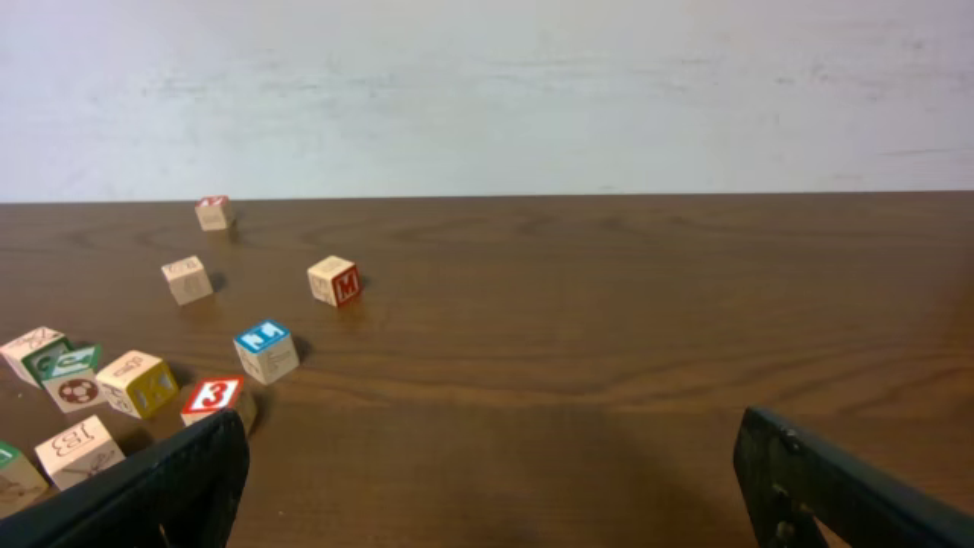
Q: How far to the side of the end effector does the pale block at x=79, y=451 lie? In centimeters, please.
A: 21.9 cm left
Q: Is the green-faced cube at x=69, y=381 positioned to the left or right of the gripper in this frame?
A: left
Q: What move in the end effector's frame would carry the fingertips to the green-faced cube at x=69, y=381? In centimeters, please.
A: 27.6 cm left; 13.0 cm down; 19.2 cm forward
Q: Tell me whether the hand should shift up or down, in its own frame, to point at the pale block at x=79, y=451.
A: down
